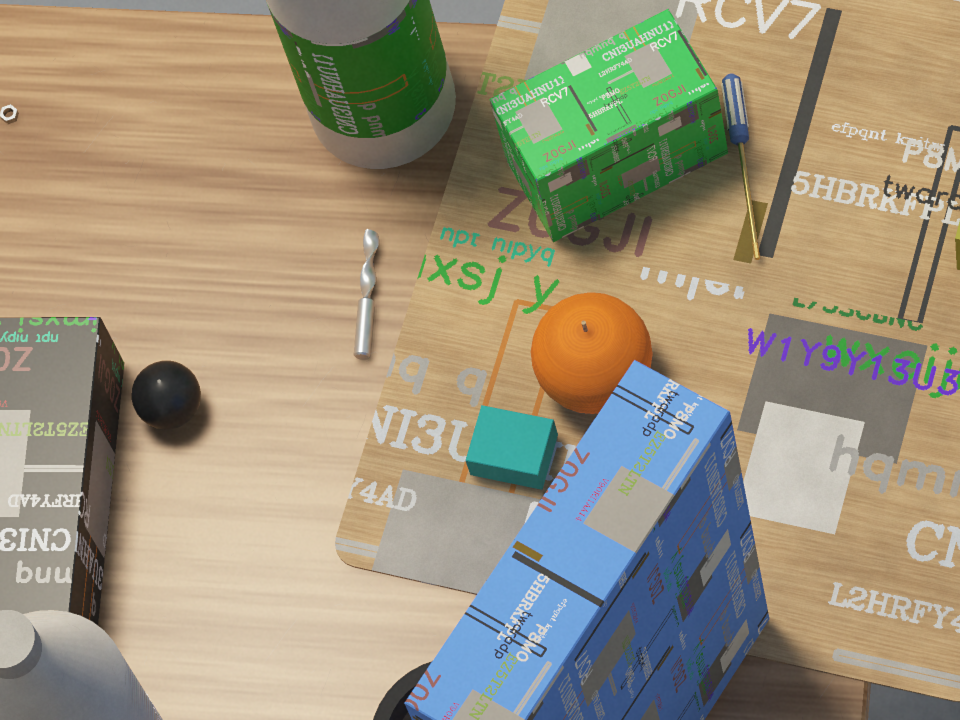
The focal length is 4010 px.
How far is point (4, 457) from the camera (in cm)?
225.2
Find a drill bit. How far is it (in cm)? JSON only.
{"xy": [366, 302], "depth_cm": 232.4}
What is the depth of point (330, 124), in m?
2.331
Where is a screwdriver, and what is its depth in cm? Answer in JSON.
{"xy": [739, 138], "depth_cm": 233.2}
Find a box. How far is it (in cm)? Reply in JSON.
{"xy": [610, 125], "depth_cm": 226.6}
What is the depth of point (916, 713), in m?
3.012
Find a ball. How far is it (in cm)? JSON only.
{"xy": [166, 395], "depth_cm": 228.5}
